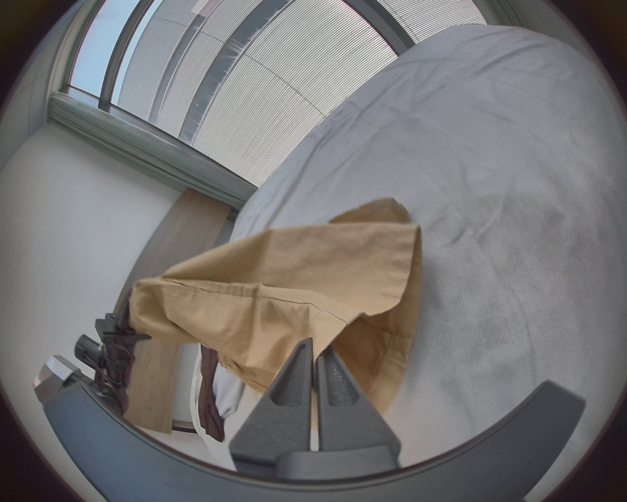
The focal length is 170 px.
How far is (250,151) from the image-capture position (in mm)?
1046

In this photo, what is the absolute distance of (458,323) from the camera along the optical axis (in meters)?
0.110

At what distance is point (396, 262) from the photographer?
0.445 feet

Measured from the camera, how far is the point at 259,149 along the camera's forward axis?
1.045m

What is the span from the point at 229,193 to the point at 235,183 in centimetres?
9.1

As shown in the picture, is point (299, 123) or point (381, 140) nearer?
point (381, 140)

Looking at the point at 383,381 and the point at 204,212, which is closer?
the point at 383,381

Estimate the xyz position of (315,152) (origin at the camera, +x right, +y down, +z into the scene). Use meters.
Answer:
(0.008, -0.359, 0.562)

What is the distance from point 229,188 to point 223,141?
342mm

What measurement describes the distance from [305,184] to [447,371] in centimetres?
50.2

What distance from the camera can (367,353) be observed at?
0.487 ft

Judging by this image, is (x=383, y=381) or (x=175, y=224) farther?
(x=175, y=224)

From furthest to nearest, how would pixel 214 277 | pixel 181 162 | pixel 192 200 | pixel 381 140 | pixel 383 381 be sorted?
pixel 192 200, pixel 181 162, pixel 381 140, pixel 214 277, pixel 383 381

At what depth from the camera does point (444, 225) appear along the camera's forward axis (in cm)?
15.3

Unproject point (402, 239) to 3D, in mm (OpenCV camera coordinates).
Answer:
(78, -10, 139)

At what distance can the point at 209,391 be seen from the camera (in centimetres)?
31.9

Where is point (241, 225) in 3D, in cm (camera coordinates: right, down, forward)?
(-44.2, -15.5, 98.6)

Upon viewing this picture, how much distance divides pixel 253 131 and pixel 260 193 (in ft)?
1.463

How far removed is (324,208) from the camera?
1.140 ft

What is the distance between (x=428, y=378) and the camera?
107mm

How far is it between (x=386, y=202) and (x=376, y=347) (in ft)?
0.507

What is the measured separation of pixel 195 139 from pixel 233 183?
1.473 ft

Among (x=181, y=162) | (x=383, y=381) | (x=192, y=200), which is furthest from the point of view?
(x=192, y=200)
